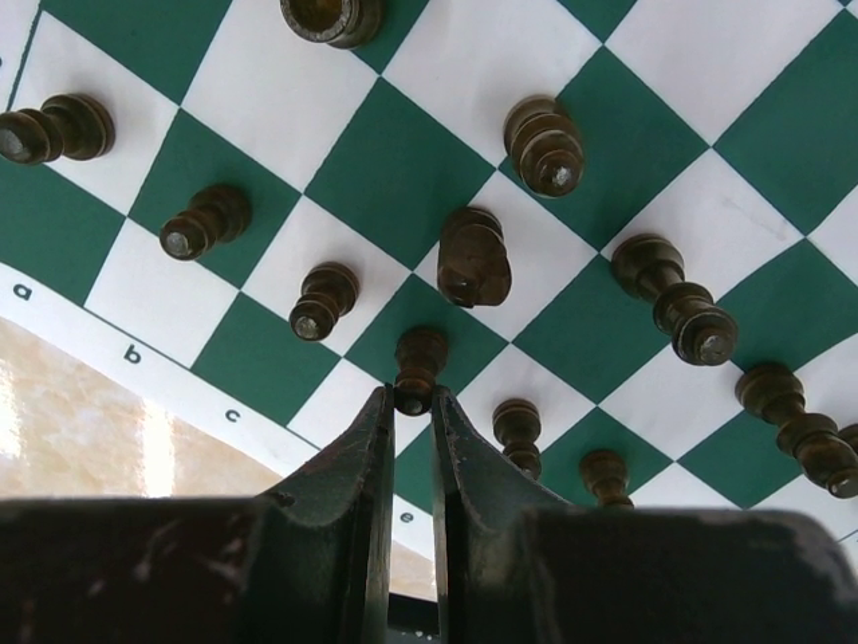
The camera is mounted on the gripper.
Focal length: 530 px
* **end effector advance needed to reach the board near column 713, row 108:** 4 cm
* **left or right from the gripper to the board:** right
